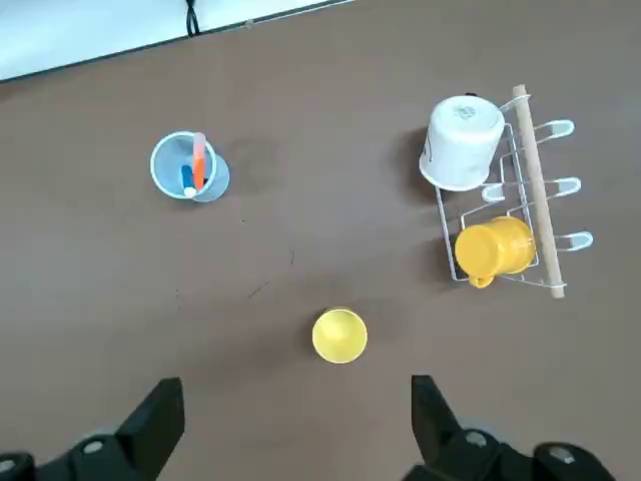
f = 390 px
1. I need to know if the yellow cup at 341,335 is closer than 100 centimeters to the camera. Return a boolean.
true
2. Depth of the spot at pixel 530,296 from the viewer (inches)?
24
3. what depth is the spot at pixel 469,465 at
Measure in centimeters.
9
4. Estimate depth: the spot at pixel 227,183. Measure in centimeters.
61
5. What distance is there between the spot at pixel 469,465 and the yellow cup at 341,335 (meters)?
0.50
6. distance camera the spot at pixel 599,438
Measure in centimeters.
62
